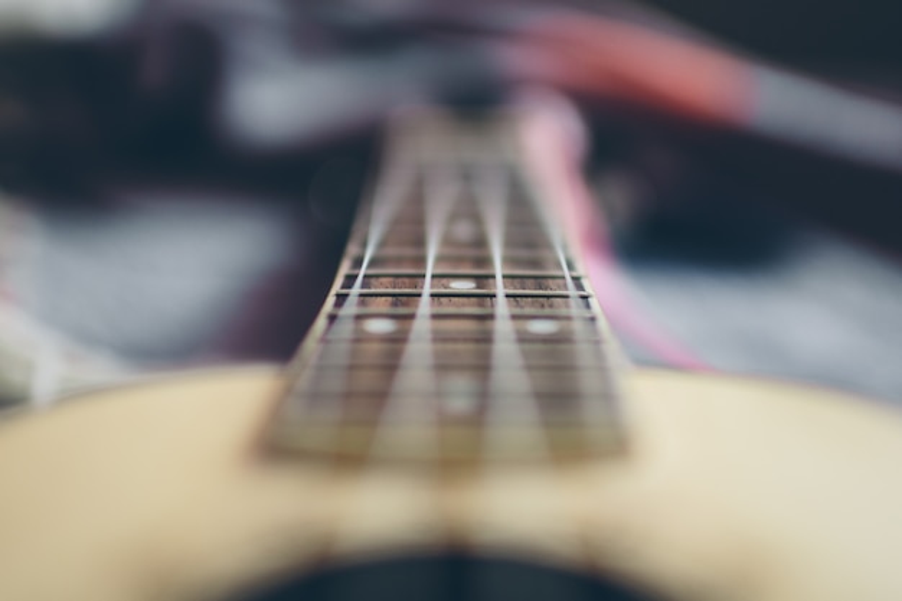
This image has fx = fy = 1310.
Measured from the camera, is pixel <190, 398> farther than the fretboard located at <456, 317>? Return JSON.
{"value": true}

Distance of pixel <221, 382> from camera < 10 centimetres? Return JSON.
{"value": false}

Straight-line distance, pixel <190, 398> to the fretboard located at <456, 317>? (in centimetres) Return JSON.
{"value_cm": 6.4}

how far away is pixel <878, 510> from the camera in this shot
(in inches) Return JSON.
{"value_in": 9.0}

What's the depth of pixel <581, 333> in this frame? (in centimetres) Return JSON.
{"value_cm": 21.4}

